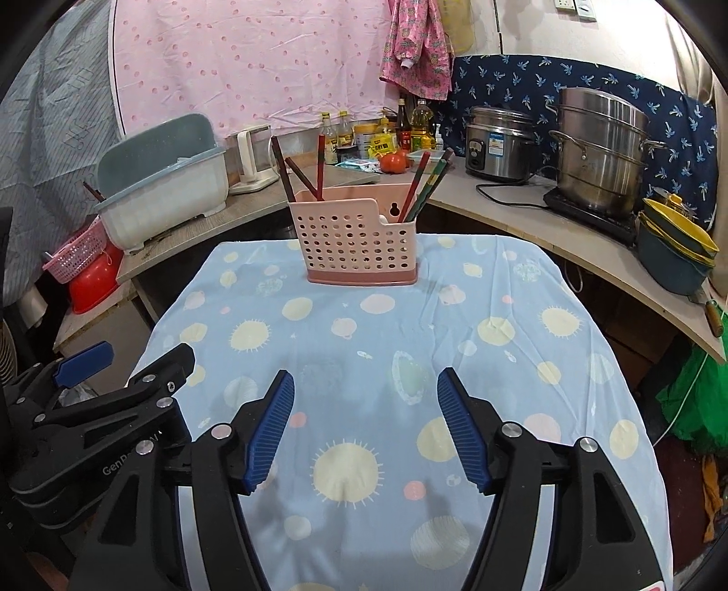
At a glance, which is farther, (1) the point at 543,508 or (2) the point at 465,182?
(2) the point at 465,182

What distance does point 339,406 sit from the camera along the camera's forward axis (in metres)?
0.288

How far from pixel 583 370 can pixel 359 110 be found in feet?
4.256

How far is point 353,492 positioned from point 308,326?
0.236 meters

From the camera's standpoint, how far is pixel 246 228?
70.8 cm

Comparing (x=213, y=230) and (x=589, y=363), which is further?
(x=213, y=230)

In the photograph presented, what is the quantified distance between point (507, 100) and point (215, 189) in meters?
1.127

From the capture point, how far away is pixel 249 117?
795 mm

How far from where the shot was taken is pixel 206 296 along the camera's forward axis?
472 mm

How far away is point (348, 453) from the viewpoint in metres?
0.245

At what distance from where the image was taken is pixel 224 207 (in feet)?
2.364

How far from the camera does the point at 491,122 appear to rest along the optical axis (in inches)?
27.80

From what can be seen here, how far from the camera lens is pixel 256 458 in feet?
0.226

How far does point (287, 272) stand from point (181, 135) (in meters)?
0.652

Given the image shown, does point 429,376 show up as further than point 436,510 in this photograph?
Yes

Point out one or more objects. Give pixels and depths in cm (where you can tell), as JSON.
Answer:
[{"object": "steel steamer pot", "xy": [600, 155]}, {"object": "rice cooker", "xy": [498, 143], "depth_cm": 72.7}]

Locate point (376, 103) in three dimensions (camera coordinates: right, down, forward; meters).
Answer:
(0.047, -0.956, 1.087)

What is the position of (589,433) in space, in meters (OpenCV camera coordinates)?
(0.238, 0.136, 0.205)
